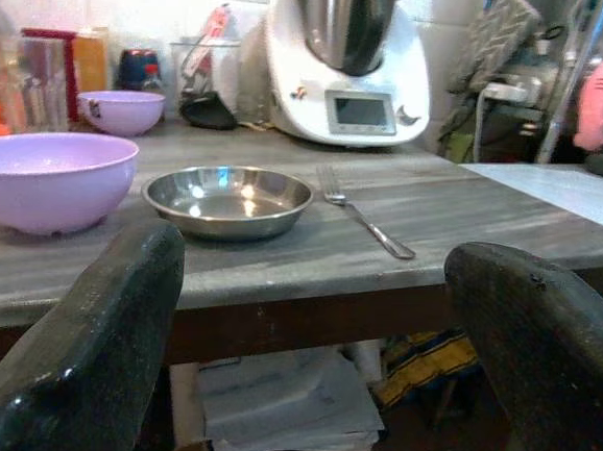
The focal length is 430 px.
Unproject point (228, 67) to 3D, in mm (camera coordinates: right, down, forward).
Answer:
(-143, -312, 821)

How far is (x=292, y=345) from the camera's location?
0.34 m

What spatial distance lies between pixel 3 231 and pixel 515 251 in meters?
0.38

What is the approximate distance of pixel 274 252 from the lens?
345 millimetres

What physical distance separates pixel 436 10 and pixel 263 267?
0.93 m

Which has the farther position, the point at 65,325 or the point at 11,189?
the point at 11,189

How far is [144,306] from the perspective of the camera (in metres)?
0.07

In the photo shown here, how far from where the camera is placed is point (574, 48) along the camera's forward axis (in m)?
0.72

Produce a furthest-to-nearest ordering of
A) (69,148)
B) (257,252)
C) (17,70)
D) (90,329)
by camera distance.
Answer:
(17,70) > (69,148) > (257,252) > (90,329)

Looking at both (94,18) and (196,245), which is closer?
(196,245)

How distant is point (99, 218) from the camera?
34.6 cm

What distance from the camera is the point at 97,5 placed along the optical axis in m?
0.78

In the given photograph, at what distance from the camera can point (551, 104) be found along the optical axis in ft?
2.54

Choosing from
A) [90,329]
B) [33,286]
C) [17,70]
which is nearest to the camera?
[90,329]

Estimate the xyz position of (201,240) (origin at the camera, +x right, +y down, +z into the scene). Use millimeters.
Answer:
(-84, 12, 350)

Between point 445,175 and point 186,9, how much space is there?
1.993ft

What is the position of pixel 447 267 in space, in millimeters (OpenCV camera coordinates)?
(37, 11, 108)

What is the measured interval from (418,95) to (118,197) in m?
0.58

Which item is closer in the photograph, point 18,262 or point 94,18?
point 18,262

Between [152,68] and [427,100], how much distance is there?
507 mm

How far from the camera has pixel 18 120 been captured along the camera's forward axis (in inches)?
19.65

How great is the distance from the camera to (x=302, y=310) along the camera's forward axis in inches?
12.58

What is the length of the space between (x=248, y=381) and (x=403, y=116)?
570 mm
